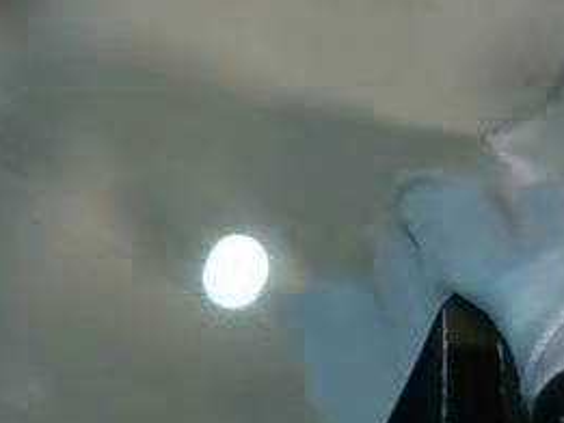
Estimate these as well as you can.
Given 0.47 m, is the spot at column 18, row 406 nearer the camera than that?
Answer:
no
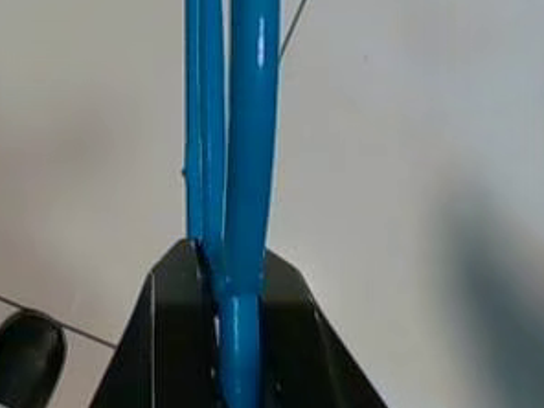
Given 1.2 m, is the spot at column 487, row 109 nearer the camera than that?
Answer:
yes
